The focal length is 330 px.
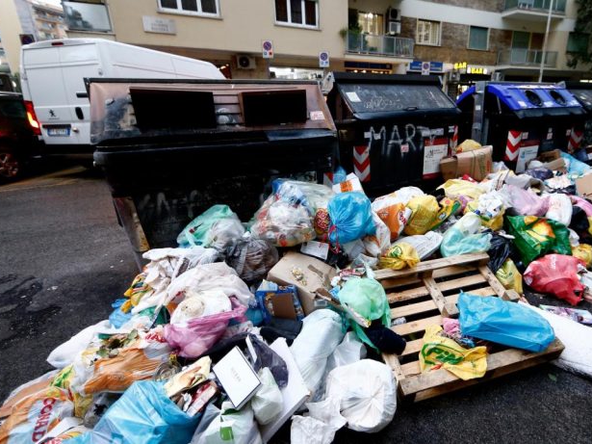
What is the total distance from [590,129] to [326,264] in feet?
21.3

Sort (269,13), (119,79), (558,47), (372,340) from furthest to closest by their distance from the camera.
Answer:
(558,47) → (269,13) → (119,79) → (372,340)

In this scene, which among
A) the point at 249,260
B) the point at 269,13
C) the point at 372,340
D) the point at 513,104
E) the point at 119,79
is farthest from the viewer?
the point at 269,13

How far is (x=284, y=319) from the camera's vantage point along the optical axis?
199 centimetres

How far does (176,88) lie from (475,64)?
1980 centimetres

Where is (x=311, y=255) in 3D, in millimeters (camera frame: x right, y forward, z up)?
(120, 2331, -242)

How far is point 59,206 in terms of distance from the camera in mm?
5254

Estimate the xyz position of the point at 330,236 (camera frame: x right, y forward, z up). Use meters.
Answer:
(0.26, 2.36, -0.11)

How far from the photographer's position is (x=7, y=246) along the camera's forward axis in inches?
154

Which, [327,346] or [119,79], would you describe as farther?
[119,79]

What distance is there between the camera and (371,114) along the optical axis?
3600mm

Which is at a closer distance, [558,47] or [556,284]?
[556,284]

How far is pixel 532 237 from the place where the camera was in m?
2.61

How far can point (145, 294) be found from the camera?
2181 millimetres

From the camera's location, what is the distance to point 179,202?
2526 mm

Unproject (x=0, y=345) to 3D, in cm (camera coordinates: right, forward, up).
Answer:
(-192, 232, -81)

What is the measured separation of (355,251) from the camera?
8.06ft

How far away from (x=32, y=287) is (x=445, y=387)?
3334 millimetres

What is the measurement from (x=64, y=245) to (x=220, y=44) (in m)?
10.1

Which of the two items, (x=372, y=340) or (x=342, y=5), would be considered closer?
(x=372, y=340)

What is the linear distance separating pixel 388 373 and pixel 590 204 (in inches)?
129

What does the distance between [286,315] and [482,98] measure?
4.68 meters

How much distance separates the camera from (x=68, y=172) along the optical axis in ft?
25.8
